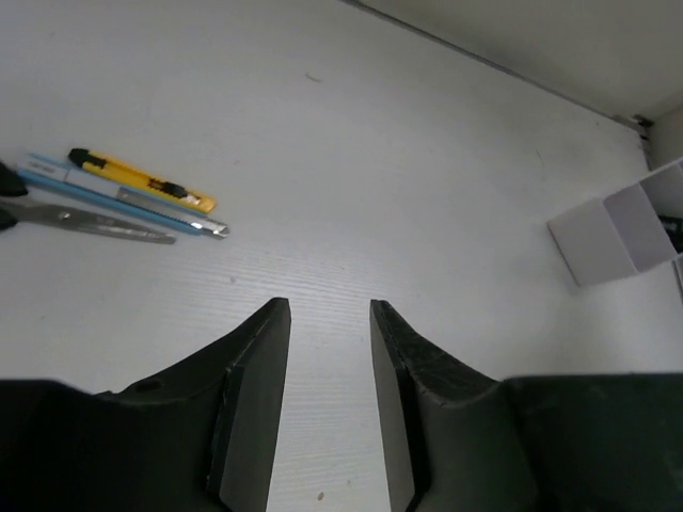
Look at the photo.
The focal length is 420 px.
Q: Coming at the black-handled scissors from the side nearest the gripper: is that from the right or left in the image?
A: Right.
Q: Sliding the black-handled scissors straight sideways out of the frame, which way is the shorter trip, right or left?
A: Left.
